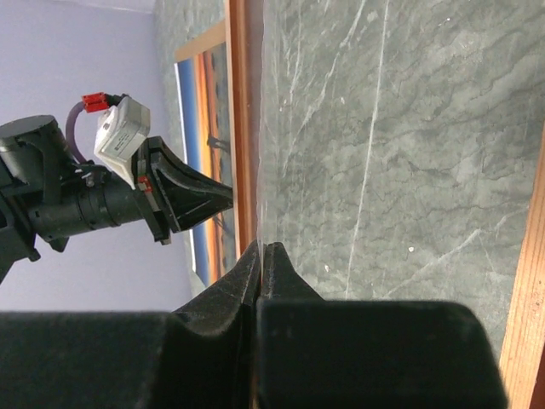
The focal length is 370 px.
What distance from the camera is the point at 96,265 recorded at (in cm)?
81.1

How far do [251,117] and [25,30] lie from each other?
25.90 inches

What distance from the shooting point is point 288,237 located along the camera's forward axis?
0.355 metres

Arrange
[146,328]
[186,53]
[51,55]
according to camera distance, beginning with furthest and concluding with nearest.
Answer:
[51,55], [186,53], [146,328]

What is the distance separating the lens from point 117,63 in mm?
824

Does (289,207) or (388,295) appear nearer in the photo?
(388,295)

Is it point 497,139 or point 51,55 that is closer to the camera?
point 497,139

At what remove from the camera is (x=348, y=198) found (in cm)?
25.9

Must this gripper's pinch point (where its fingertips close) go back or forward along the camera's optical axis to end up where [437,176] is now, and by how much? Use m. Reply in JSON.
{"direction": "forward", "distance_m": 0.037}

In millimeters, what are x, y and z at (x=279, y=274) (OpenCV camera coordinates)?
(2, 19, 103)

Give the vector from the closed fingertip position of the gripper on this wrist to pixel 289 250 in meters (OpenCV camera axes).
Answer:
(0.018, 0.026, 0.210)

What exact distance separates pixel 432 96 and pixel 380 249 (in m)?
0.099

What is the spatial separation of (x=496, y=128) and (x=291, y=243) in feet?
0.733

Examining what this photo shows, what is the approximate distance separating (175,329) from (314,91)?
0.868 ft

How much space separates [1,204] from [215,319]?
1.181ft

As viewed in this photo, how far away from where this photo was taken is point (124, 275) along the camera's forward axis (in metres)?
0.836

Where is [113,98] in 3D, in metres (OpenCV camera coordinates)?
(-0.143, -0.095, 0.334)

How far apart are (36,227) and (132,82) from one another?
0.565 m

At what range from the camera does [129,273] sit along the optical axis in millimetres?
840

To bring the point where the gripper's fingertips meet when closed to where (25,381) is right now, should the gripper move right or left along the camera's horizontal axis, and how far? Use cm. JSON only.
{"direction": "left", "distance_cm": 1.8}

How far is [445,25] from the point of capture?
0.169 meters

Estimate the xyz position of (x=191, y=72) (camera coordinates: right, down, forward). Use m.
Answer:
(-0.128, -0.208, 0.586)

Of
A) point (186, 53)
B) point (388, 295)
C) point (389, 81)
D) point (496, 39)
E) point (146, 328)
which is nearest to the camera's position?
point (146, 328)

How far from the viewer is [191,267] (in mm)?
832

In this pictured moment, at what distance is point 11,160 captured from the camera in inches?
12.99

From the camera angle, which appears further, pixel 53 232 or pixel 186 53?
pixel 186 53

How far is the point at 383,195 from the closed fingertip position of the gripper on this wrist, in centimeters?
10.6
